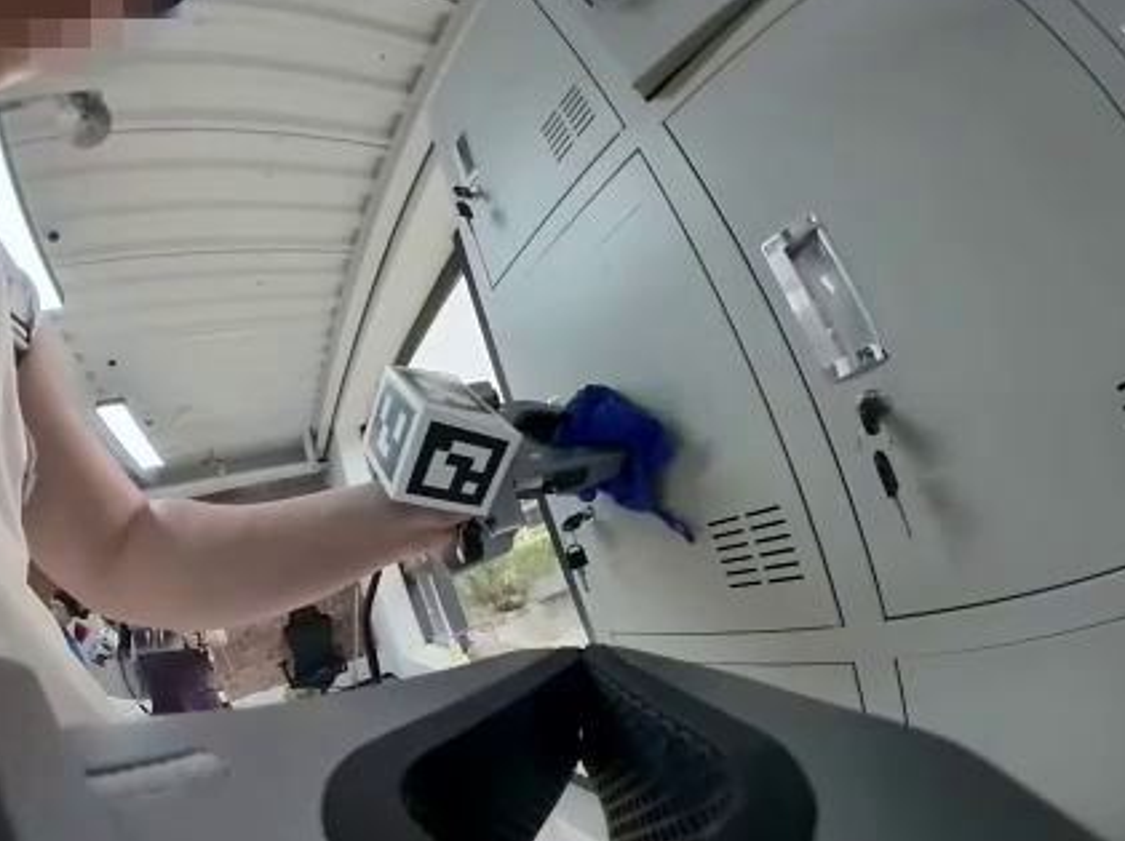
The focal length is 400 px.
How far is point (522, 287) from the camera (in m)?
0.45
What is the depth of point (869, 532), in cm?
22.8
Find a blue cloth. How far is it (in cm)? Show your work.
Pixel: (597, 415)
Endpoints: (617, 501), (651, 417)
Span in the image = √((651 − 617)² + (501 − 417)²) = 91 px
Physical span ≈ 7.7 cm
Distance from the camera = focal length × physical span ÷ span in the image = 400 × 7.7 ÷ 91 = 33.8 cm
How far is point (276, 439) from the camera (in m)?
3.91
